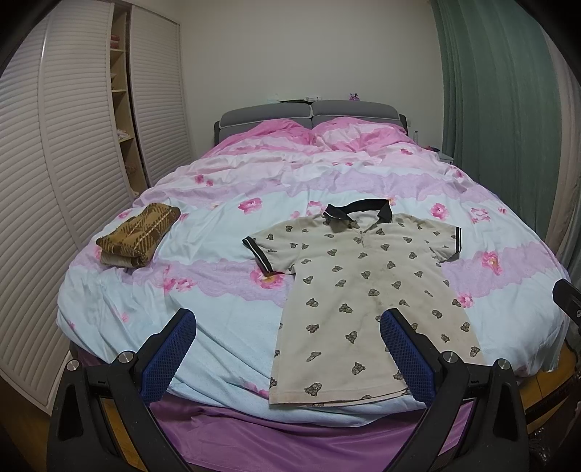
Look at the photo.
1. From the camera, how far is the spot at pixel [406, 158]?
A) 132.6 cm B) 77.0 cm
B) 77.0 cm
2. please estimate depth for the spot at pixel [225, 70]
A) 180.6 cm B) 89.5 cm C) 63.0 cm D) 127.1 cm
A) 180.6 cm
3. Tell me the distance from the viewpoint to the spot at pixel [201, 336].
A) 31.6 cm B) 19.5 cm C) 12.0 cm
A) 31.6 cm
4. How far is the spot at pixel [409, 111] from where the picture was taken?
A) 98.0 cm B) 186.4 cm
B) 186.4 cm
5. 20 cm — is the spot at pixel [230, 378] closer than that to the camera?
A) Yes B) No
B) No
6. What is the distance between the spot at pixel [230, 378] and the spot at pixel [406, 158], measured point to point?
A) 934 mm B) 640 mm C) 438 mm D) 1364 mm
A) 934 mm
